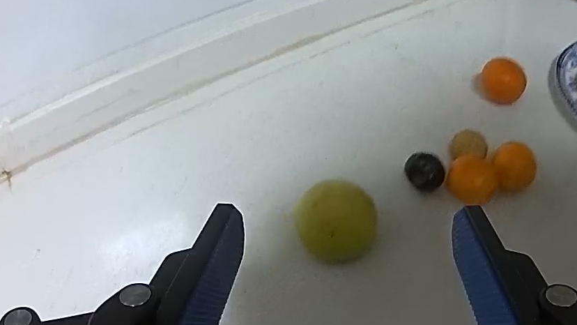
Operator: If the big green fruit near (336, 221) is struck on the side facing away from the small brown fruit near (468, 144), which way does it get knocked from the camera's view, left or right?
Robot: Right
Operator: To approach the dark round fruit near (424, 171) from the side away from the big green fruit near (336, 221), do I come in from the right or left, in the camera view?
Robot: Right
Operator: Would a gripper entering from the left border of the photo reach the dark round fruit near (424, 171) sooner than one entering from the right border?
Robot: No
